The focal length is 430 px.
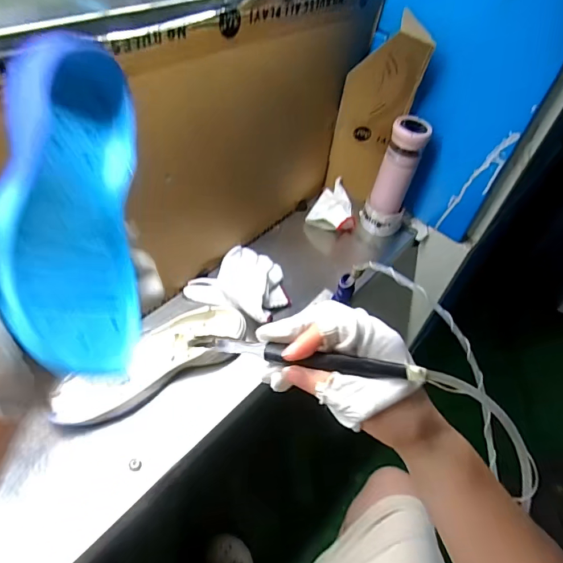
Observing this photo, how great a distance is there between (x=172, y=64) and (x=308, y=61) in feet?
0.881

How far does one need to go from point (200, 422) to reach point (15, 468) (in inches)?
8.80

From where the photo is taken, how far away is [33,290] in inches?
10.24

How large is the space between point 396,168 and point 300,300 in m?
0.308

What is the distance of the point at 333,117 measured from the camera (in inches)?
33.15

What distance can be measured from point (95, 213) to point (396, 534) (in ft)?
1.757

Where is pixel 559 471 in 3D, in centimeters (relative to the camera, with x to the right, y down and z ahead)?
(114.8, 78.4, 170.6)

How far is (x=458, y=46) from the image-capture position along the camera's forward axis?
29.78 inches

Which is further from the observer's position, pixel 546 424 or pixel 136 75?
pixel 546 424

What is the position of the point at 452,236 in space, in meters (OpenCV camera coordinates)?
(0.369, -0.096, 0.916)

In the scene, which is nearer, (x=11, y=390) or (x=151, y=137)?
(x=11, y=390)

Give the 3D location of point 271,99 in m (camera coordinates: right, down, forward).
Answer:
(-0.015, -0.278, 0.673)

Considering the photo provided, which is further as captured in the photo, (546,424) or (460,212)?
(546,424)

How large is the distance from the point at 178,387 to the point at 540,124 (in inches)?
29.30

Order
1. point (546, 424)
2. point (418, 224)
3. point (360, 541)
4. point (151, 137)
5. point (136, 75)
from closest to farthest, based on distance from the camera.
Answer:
1. point (136, 75)
2. point (151, 137)
3. point (360, 541)
4. point (418, 224)
5. point (546, 424)

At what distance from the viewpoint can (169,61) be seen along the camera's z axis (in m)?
0.494

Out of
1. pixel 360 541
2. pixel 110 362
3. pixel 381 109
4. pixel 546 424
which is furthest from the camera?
pixel 546 424

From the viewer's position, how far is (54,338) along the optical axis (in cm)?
25.9

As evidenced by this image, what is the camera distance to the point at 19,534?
0.504 metres

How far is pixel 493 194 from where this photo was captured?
2.797ft

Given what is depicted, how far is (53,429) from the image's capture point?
562 mm

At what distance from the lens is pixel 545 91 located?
2.203 ft

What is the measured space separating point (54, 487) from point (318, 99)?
709 mm
